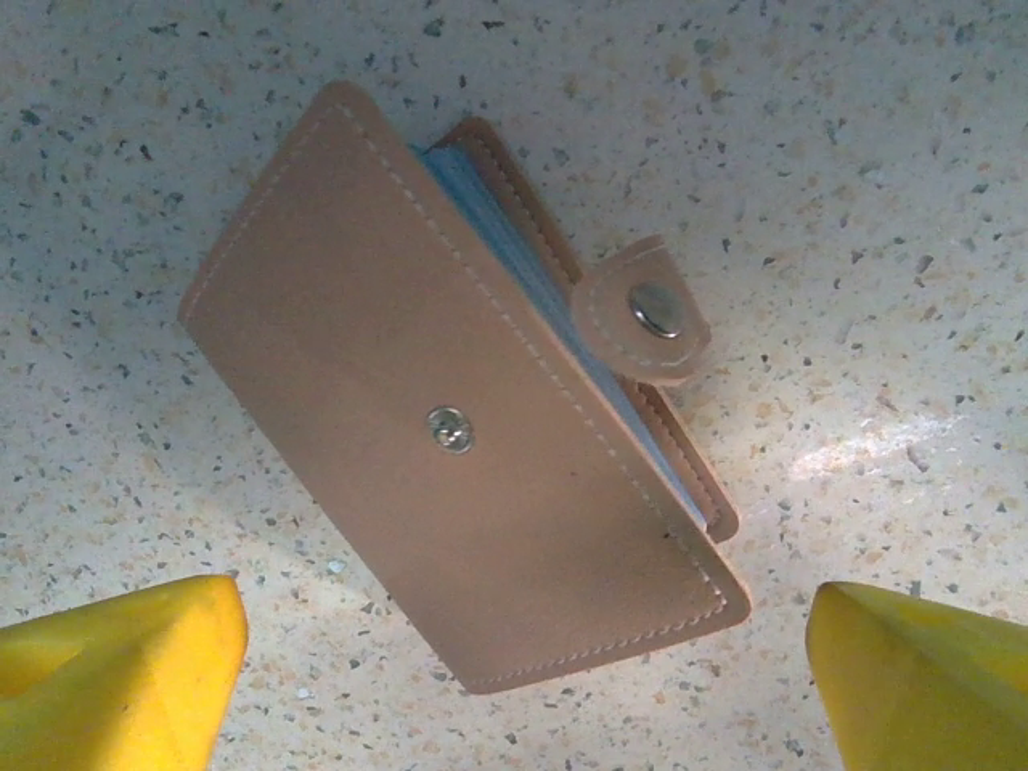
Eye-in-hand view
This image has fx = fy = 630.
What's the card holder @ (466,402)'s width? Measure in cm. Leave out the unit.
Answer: 10.4
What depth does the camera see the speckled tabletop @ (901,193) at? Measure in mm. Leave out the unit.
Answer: 118
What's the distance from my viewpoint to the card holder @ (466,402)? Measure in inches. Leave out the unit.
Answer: 4.1
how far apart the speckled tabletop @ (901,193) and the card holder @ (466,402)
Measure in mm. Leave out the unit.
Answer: 92
